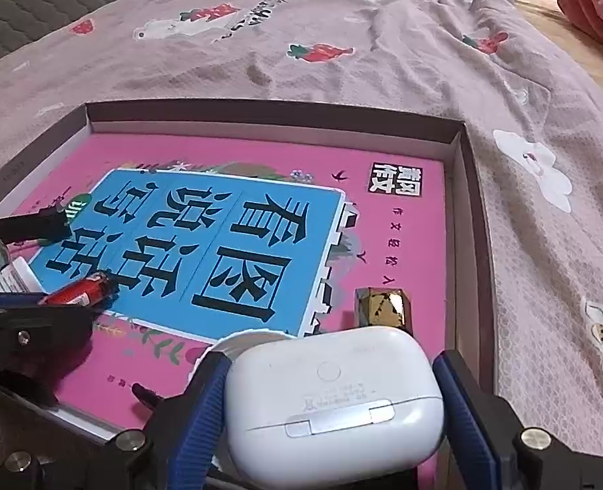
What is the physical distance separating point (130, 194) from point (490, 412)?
23.7 centimetres

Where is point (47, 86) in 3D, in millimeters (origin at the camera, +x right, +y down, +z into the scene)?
(-324, -199, 416)

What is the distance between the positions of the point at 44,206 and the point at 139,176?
0.243 feet

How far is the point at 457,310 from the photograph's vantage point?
6.50 inches

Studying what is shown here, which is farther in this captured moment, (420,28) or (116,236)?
(420,28)

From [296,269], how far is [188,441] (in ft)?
0.391

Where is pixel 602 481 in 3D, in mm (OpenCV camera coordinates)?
(61, 49, 56)

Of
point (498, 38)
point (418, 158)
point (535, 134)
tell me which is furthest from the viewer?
point (498, 38)

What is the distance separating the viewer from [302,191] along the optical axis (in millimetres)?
238

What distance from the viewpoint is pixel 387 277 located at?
186 millimetres

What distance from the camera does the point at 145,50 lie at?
0.472m

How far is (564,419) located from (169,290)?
184mm

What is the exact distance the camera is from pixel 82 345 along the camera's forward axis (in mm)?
150

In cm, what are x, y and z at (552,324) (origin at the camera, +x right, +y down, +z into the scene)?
(12.1, 3.9, 16.9)

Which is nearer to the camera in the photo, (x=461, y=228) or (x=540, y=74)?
(x=461, y=228)

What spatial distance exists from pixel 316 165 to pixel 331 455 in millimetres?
199

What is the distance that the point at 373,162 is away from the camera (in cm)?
25.9

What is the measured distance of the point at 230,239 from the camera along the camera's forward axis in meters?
0.210

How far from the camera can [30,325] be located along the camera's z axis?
0.119 metres

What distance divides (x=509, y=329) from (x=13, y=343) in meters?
0.195

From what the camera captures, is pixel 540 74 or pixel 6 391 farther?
pixel 540 74

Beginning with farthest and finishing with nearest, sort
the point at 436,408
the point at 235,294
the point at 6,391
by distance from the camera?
1. the point at 235,294
2. the point at 6,391
3. the point at 436,408

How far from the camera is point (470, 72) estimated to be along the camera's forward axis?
0.406 metres
